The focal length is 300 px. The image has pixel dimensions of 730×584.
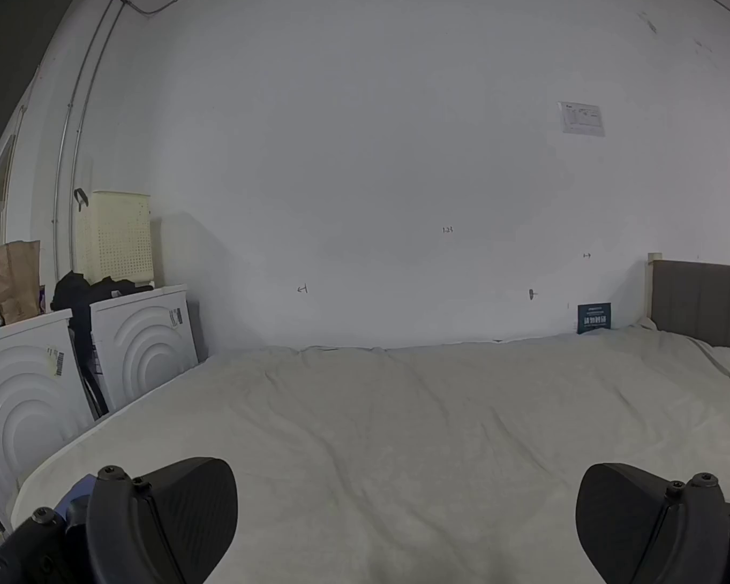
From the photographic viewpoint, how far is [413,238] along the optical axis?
121.8 cm

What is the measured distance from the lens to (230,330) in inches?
57.45

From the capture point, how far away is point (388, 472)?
1.463 ft

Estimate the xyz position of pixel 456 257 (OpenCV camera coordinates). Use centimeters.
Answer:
(36.6, -14.2, 118.7)

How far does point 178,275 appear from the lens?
4.956 feet

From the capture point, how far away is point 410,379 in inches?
32.82

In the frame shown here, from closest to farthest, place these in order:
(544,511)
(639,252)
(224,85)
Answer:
1. (544,511)
2. (639,252)
3. (224,85)

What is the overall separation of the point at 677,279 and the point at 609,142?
690mm

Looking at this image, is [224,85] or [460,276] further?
[224,85]

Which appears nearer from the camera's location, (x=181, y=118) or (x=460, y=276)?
(x=460, y=276)

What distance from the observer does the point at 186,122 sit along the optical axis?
55.62 inches

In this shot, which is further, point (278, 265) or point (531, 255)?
point (278, 265)

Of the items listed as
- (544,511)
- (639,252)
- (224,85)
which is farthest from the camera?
(224,85)

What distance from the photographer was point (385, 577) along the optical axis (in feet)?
0.81

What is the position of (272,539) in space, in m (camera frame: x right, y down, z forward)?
(-0.141, 0.333, 0.317)

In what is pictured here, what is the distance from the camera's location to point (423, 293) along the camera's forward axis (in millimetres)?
1230

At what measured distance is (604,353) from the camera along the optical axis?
759 millimetres

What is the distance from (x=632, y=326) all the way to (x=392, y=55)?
1629 mm

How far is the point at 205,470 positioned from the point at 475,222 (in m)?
1.24

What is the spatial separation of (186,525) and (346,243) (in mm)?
1256

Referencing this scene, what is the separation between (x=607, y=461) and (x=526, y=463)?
15.0 centimetres

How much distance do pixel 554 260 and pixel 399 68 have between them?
3.581 ft

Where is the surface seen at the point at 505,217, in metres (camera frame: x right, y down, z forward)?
(0.562, -0.314, 1.125)
